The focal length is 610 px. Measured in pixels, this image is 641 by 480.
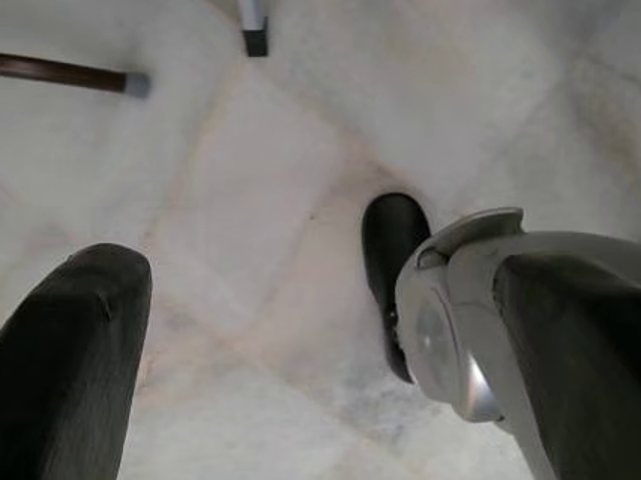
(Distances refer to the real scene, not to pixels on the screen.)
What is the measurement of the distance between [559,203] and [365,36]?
9.81 inches

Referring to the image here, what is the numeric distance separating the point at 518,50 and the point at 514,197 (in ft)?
0.463

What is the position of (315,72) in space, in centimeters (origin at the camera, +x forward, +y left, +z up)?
(60.1, 0.5, 16.4)

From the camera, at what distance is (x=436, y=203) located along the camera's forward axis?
0.615m

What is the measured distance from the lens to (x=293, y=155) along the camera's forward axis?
0.612 meters

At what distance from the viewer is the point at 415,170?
2.006 feet

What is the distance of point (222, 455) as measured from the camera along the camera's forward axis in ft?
2.146

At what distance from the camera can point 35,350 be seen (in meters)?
0.064

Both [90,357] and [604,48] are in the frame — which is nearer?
[90,357]

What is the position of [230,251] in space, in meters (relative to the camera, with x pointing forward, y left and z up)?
(0.627, 0.093, -0.012)

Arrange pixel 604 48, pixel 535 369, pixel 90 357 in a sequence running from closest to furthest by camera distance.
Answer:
pixel 90 357 → pixel 535 369 → pixel 604 48

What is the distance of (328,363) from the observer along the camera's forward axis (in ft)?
2.089

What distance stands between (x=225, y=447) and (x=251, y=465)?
0.109 ft

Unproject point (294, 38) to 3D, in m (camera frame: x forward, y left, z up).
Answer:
(0.597, 0.026, 0.197)

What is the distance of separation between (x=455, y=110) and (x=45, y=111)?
1.355 feet

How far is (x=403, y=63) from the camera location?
1.966ft

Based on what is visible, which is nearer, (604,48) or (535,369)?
(535,369)

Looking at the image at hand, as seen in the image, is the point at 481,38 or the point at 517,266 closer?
the point at 517,266

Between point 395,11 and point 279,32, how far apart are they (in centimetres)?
11.3

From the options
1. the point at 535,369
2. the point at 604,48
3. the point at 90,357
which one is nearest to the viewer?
the point at 90,357

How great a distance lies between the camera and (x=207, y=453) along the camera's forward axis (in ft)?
2.149

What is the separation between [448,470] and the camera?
64.5 centimetres

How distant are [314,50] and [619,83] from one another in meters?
0.292
